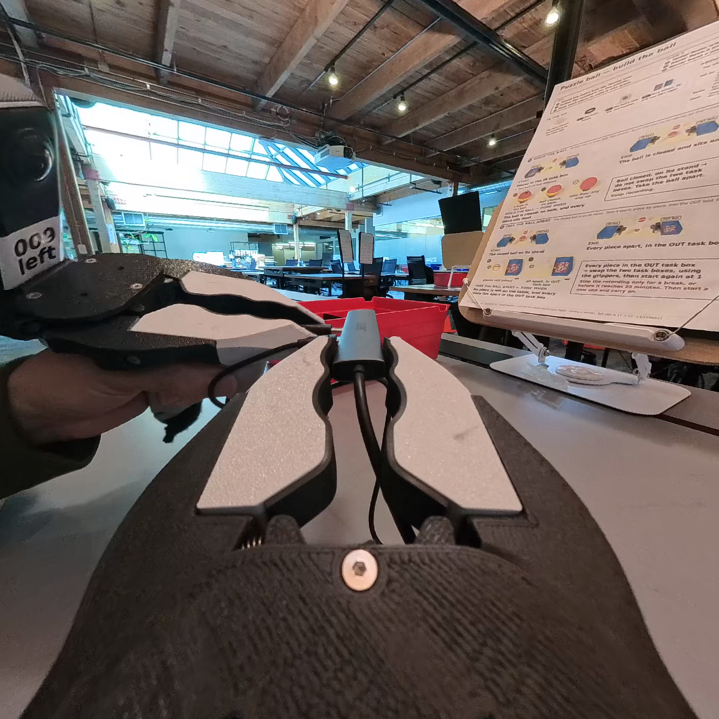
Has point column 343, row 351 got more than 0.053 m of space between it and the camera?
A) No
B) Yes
B) Yes
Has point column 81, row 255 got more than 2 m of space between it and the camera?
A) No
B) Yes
B) Yes
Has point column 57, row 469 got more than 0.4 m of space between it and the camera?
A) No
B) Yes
A) No
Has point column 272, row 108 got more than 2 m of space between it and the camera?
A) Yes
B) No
A) Yes
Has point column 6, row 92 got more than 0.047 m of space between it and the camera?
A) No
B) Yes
B) Yes
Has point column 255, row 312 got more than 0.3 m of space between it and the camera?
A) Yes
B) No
B) No
